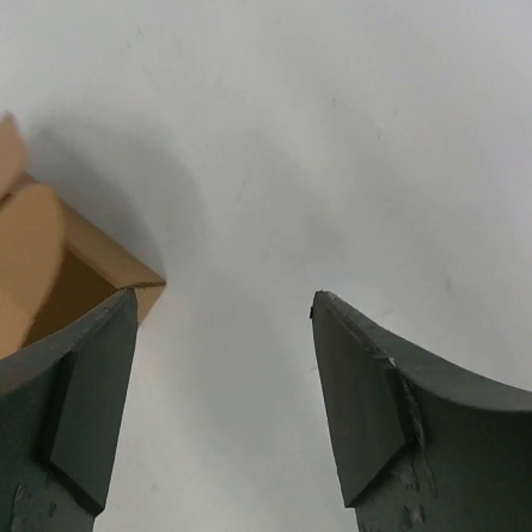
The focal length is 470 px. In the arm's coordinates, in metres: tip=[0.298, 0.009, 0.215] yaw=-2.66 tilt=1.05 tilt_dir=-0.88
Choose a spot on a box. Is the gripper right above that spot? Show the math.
Box: pixel (8, 266)
Going straight down, the gripper lands at: (322, 303)
Gap right in the picture ≈ -0.126 m
Gap up in the picture ≈ 0.018 m
Picture right, in the arm's axes = (cos(yaw), sin(yaw)) = (cos(-2.66), sin(-2.66)) = (-0.886, -0.463)
Picture up, in the arm's axes = (-sin(yaw), cos(yaw)) = (0.463, -0.886)
Move = gap right · picture right + gap up · picture up = -0.126 · (-0.886, -0.463) + 0.018 · (0.463, -0.886) = (0.120, 0.042) m
New position = tip + move = (0.298, 0.009) + (0.120, 0.042) = (0.418, 0.051) m
Distance to move = √(0.120² + 0.042²) = 0.127 m
Lined up (within 0.02 m)? 0.127 ≥ 0.02, so no
